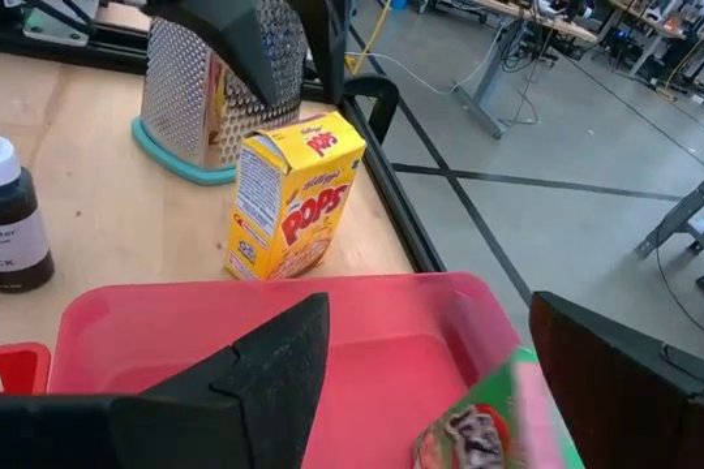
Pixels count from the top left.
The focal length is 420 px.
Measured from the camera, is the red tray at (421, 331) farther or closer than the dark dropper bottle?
farther
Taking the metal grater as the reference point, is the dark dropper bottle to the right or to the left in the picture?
left
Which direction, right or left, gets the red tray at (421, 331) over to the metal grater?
left
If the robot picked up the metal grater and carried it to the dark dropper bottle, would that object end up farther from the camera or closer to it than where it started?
closer
